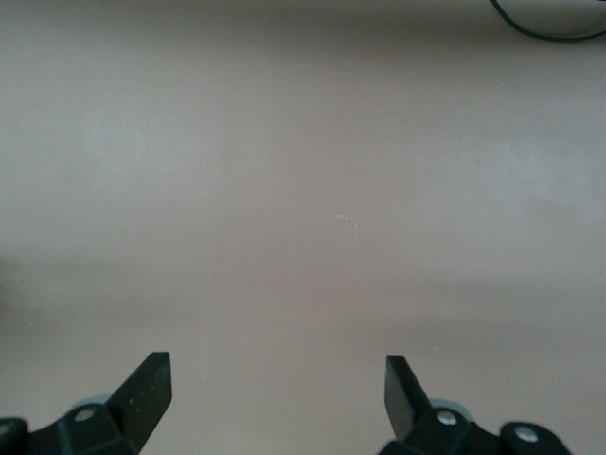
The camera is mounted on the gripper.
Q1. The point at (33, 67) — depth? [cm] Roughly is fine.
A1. ~53 cm

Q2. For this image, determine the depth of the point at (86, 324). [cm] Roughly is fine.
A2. ~56 cm

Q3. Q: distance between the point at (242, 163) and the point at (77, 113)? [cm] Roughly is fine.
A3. ~26 cm

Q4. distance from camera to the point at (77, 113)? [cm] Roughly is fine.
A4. ~54 cm

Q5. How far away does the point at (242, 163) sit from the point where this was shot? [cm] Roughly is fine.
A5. ~54 cm

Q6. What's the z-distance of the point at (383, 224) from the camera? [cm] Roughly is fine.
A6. ~55 cm

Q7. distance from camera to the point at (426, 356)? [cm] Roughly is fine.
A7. ~56 cm

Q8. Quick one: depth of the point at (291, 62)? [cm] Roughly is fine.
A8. ~53 cm

